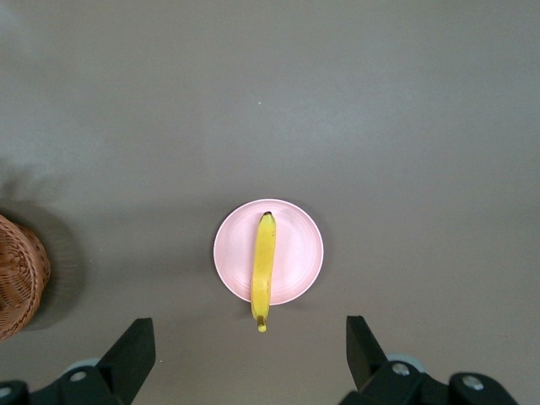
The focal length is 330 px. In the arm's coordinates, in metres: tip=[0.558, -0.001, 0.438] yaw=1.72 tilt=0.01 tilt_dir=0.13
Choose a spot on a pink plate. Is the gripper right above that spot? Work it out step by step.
Pink plate: at (299, 240)
Where the gripper would land: (263, 207)
Offset right in the image ≈ 0.064 m
Offset up in the image ≈ -0.062 m
Image right, in the arm's axes = (cos(yaw), sin(yaw)) = (cos(1.72), sin(1.72)) = (-0.149, 0.989)
Image up, in the arm's axes = (-sin(yaw), cos(yaw)) = (-0.989, -0.149)
Move = offset right · image right + offset up · image up = 0.064 · (-0.149, 0.989) + (-0.062) · (-0.989, -0.149) = (0.052, 0.073) m
New position = tip + move = (0.558, -0.001) + (0.052, 0.073) = (0.610, 0.072) m
Length of the move = √(0.052² + 0.073²) = 0.090 m
Lined up (within 0.02 m)? 0.090 ≥ 0.02, so no
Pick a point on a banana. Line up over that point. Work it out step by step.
Banana: at (265, 245)
Where the gripper would land: (263, 207)
Offset right in the image ≈ 0.003 m
Offset up in the image ≈ -0.063 m
Image right, in the arm's axes = (cos(yaw), sin(yaw)) = (cos(1.72), sin(1.72)) = (-0.149, 0.989)
Image up, in the arm's axes = (-sin(yaw), cos(yaw)) = (-0.989, -0.149)
Move = offset right · image right + offset up · image up = 0.003 · (-0.149, 0.989) + (-0.063) · (-0.989, -0.149) = (0.062, 0.012) m
New position = tip + move = (0.558, -0.001) + (0.062, 0.012) = (0.620, 0.011) m
Length of the move = √(0.062² + 0.012²) = 0.063 m
Lined up before the move (within 0.02 m)? 0.063 ≥ 0.02, so no
